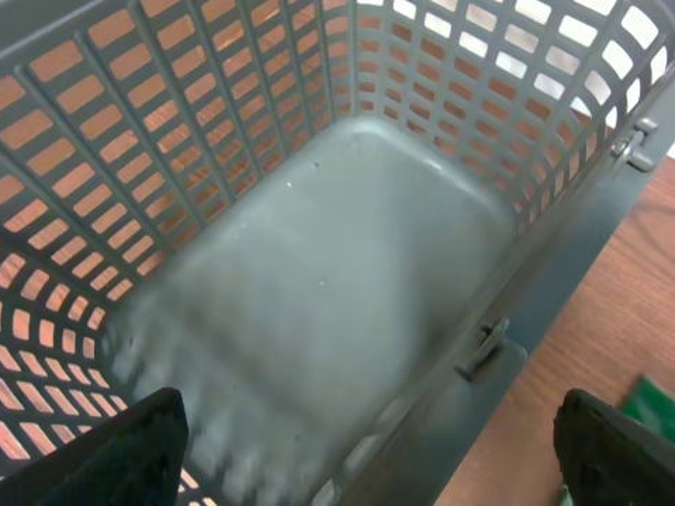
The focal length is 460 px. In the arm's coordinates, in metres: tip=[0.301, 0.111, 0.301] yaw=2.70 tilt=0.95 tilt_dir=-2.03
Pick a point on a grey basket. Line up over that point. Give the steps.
Grey basket: pixel (409, 146)
Spot straight below the gripper: (352, 477)
Gap right in the image ≈ 0.053 m
Gap up in the image ≈ 0.319 m
Image right, in the arm's axes = (cos(yaw), sin(yaw)) = (cos(2.70), sin(2.70)) = (-0.904, 0.427)
Image up, in the arm's axes = (-sin(yaw), cos(yaw)) = (-0.427, -0.904)
Move = gap right × image right + gap up × image up = 0.053 × (-0.904, 0.427) + 0.319 × (-0.427, -0.904) = (-0.184, -0.266) m
Target = tip + move = (0.301, 0.111) + (-0.184, -0.266) = (0.117, -0.155) m
Distance to move = √((-0.184)² + (-0.266)²) = 0.323 m
Lined up before the move (within 0.02 m)? 0.323 ≥ 0.02, so no
